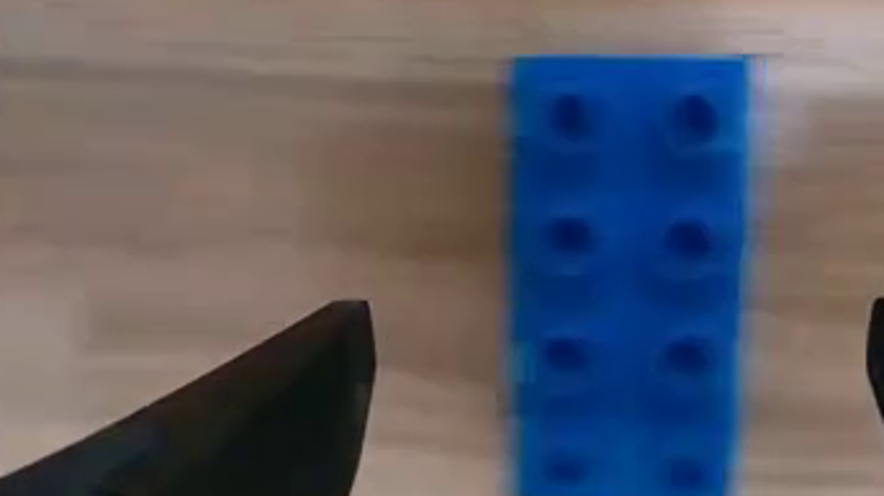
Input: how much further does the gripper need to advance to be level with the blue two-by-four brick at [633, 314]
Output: 0.7 centimetres
